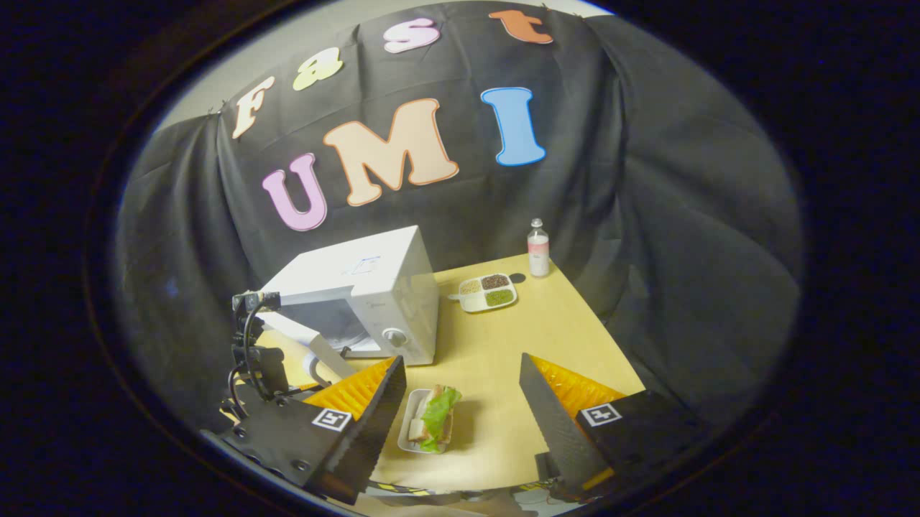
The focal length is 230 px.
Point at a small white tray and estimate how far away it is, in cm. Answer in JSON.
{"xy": [474, 300], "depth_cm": 58.8}
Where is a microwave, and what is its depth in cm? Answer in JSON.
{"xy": [356, 286], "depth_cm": 34.6}
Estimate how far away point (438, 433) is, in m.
0.21
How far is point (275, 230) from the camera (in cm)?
66.4
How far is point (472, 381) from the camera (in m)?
0.39
